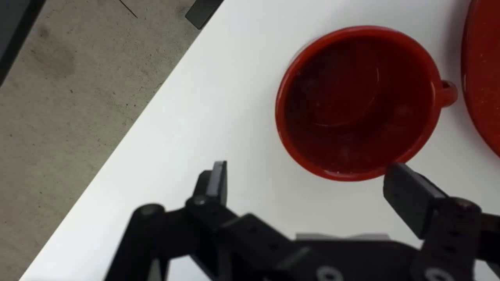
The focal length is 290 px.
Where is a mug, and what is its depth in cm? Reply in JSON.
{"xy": [359, 101], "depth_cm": 23.2}
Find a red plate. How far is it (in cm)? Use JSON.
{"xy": [483, 70], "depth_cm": 20.6}
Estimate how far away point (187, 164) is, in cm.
27.9
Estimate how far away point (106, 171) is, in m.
0.29
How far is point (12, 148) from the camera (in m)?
1.42
